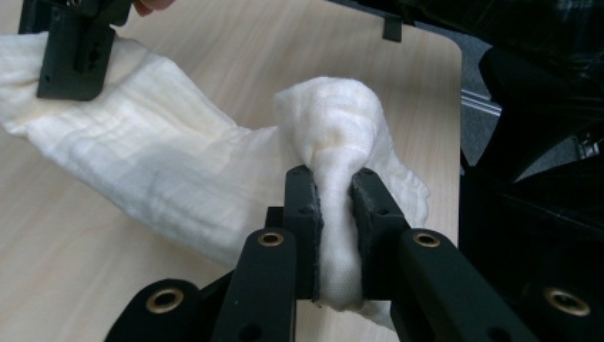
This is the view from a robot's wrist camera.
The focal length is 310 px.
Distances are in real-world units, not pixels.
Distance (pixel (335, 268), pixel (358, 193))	2.2 centimetres.
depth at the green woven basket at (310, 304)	Not in frame.
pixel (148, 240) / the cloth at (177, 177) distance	11.9 centimetres.
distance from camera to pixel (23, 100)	12.4 centimetres.
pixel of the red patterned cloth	No red patterned cloth in this image.
